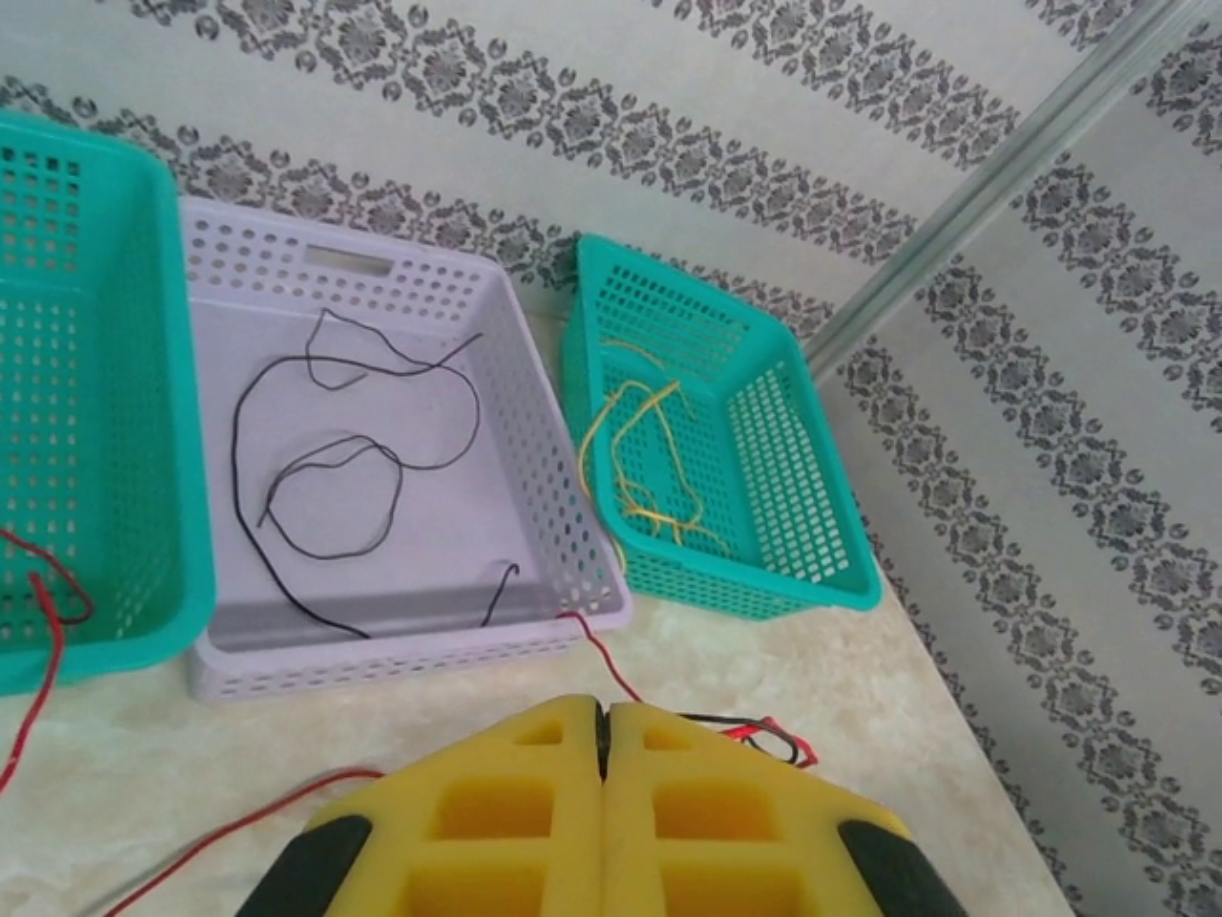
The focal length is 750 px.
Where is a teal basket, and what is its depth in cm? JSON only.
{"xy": [787, 549], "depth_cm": 67.7}
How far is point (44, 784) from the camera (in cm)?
34.6
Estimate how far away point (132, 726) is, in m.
0.377
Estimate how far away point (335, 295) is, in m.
0.596
